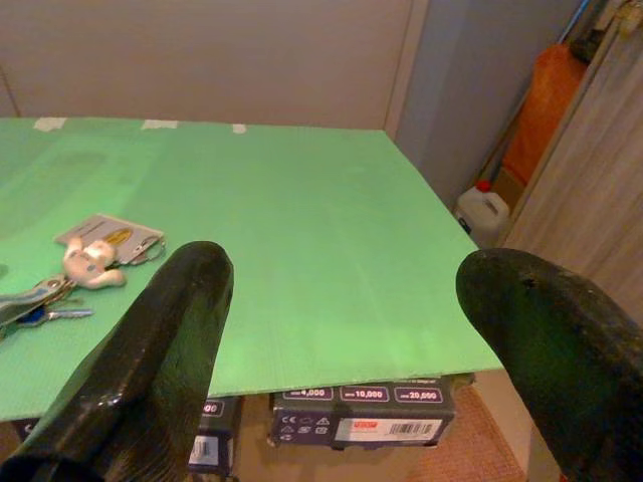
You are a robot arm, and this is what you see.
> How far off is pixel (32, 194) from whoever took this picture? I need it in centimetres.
Roughly 40.9 cm from the viewpoint.
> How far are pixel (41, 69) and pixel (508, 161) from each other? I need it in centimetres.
About 108.5 cm, straight-line.
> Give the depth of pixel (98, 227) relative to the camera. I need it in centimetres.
About 37.0 cm from the camera.
